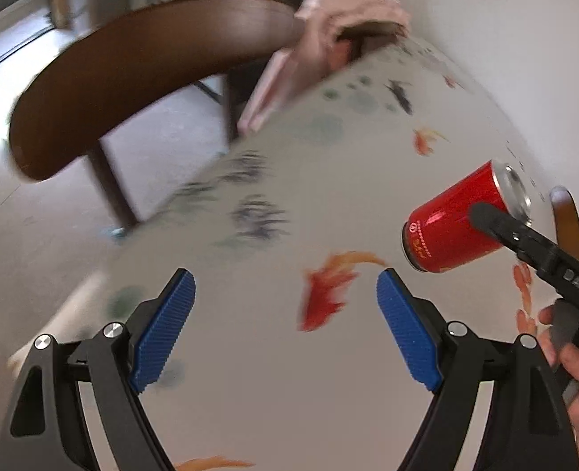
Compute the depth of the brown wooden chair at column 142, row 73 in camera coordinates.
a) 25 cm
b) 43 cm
a)
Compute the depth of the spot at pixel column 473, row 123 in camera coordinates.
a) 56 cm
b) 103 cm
a)
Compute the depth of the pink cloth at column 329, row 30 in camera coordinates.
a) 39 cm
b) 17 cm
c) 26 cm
a)
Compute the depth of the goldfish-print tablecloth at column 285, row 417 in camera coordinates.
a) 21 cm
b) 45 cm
a)
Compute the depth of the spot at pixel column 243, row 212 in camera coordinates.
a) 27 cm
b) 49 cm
a)
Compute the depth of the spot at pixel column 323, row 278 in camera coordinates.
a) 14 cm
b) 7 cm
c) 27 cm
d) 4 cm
c)
